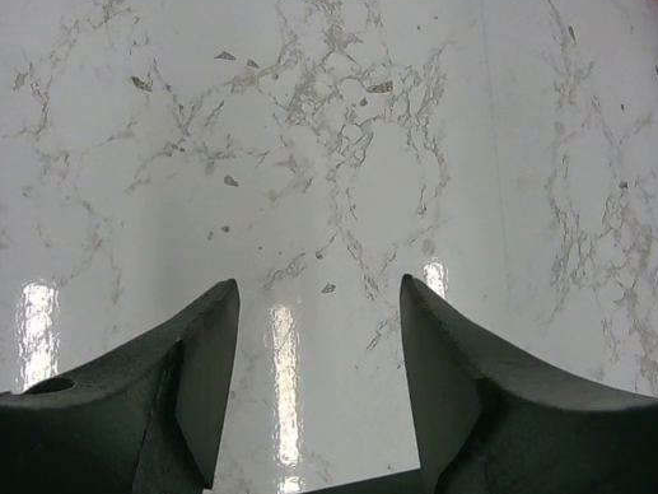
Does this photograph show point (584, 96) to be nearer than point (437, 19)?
No

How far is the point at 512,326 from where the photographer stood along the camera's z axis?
430 mm

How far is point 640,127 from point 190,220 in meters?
0.474

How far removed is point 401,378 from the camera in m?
0.384

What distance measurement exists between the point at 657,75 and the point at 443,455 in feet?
1.969

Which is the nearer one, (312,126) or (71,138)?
(71,138)

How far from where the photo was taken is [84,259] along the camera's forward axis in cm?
30.6

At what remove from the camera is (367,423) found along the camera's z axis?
37.0 centimetres

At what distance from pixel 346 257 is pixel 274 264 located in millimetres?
57

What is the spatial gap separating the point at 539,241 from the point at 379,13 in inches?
9.57

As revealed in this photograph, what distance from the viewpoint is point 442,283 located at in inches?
16.00

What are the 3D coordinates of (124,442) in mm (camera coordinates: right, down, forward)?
(-27, 26, 65)

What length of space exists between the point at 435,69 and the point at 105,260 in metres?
0.304

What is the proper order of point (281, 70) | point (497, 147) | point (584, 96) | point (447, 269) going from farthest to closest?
point (584, 96), point (497, 147), point (447, 269), point (281, 70)

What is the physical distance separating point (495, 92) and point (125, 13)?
12.31 inches

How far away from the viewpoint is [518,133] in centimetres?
45.2

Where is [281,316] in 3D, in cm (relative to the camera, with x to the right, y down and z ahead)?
(-3.3, 4.8, 35.2)

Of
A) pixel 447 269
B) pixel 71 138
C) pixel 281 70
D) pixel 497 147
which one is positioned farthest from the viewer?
pixel 497 147

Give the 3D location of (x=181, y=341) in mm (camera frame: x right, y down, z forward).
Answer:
(-29, 18, 96)

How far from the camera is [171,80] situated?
33.6 cm

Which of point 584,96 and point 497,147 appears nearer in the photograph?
point 497,147

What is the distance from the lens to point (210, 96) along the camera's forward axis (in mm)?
345

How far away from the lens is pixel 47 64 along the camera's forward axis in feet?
1.007
